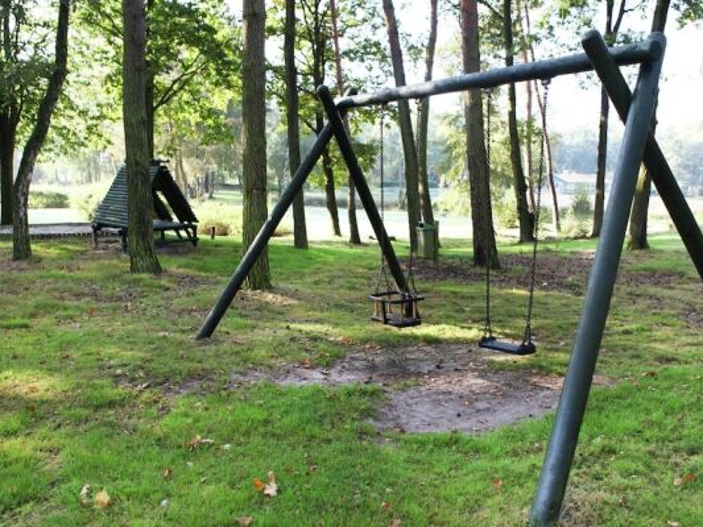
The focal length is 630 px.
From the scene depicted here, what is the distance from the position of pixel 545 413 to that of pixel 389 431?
1326 millimetres

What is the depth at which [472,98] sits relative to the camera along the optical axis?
12334 mm

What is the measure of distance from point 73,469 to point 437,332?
4.83 metres

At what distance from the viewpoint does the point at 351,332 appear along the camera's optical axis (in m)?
7.67

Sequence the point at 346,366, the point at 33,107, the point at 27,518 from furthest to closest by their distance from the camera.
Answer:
the point at 33,107 → the point at 346,366 → the point at 27,518

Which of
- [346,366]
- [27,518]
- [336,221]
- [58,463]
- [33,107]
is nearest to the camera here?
[27,518]

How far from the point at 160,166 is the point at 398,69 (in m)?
6.10

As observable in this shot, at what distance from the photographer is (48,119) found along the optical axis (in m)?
12.6

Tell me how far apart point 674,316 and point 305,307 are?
530 cm

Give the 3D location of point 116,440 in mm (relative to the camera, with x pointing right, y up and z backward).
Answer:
(-1601, -1211, -4318)

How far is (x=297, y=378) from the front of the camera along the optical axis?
583cm

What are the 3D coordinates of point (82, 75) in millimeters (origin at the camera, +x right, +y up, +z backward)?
(-9080, 6345, -21385)

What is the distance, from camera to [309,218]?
41.7 meters

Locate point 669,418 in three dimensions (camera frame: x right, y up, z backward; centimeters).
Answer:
(235, -114, -460)

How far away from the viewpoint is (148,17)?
16.6 metres

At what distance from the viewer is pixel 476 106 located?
1243cm

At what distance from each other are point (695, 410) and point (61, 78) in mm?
12777

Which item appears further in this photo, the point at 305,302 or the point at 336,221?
the point at 336,221

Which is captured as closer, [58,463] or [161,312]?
[58,463]

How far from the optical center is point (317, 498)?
11.6 ft

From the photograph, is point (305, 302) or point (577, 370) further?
point (305, 302)

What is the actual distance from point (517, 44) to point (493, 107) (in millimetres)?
10594

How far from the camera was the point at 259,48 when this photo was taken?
957 centimetres
